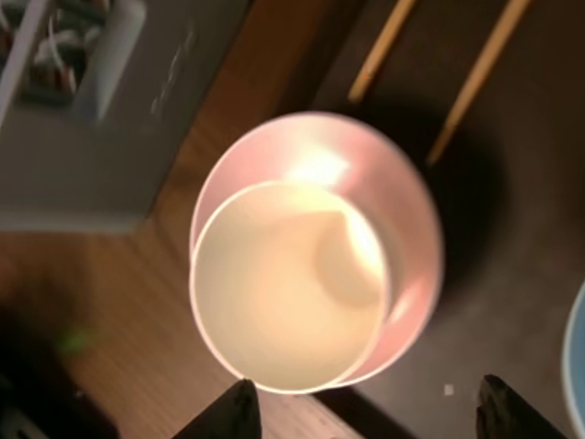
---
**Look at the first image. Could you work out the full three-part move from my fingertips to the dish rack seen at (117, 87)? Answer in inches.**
4.6 in left; 1.8 in up; 6.4 in forward

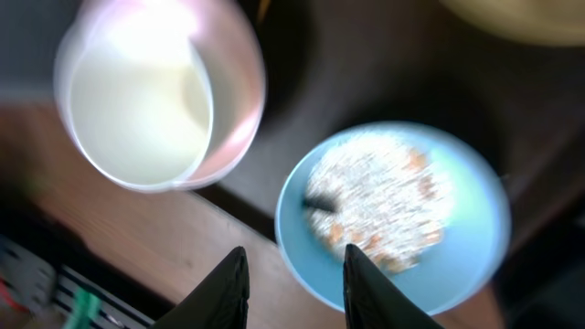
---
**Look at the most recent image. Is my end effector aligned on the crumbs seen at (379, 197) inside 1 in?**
No

